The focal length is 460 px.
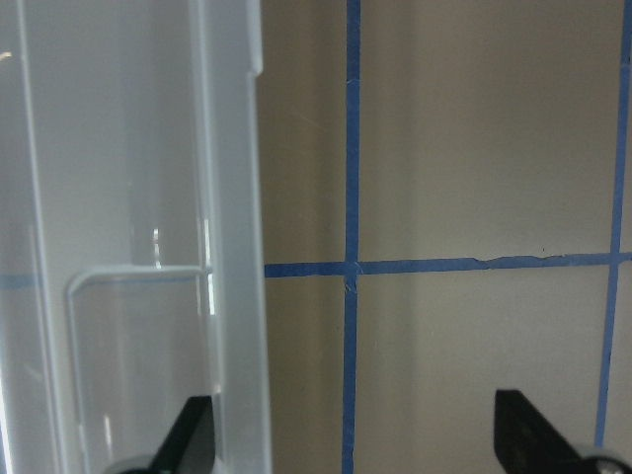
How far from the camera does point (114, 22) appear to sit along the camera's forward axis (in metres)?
0.292

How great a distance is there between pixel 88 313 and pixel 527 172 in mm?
346

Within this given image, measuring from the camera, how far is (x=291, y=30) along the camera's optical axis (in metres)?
0.317

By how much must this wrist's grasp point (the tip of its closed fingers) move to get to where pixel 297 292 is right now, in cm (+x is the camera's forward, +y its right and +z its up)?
(18.1, -2.7, 1.6)

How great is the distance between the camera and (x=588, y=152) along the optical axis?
0.381 metres

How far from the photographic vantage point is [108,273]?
30.9 centimetres

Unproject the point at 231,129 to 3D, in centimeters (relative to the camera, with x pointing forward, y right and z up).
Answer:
(31.6, -6.0, 7.4)

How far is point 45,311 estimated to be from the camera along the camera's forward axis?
0.303m

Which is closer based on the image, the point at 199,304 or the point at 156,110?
the point at 156,110

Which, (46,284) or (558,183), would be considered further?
(558,183)

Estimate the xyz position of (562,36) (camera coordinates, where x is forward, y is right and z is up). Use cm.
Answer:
(36.3, 19.4, 16.0)

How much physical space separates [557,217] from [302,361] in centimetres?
24.0

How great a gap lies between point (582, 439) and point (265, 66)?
42.2cm

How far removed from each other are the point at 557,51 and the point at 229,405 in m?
0.373

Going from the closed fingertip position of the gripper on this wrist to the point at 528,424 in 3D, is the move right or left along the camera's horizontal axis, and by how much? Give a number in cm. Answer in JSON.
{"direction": "right", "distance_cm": 4.4}

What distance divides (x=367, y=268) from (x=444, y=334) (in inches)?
3.44

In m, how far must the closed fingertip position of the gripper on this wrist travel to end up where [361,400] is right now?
0.216

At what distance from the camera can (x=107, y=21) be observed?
0.291m

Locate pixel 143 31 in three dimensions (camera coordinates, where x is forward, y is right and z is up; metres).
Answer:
(0.297, -0.113, 0.133)

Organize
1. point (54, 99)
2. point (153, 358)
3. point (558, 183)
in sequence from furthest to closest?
point (558, 183)
point (153, 358)
point (54, 99)

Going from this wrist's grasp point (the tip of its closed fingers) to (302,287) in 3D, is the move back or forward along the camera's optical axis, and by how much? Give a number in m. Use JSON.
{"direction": "forward", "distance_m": 0.181}

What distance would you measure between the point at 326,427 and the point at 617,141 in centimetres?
33.7

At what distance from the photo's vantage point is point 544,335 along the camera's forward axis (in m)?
0.393

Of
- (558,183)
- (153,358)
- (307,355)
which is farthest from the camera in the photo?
(558,183)

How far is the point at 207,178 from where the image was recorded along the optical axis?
1.039 feet

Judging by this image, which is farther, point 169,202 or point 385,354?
point 385,354

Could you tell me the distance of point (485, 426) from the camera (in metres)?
0.390
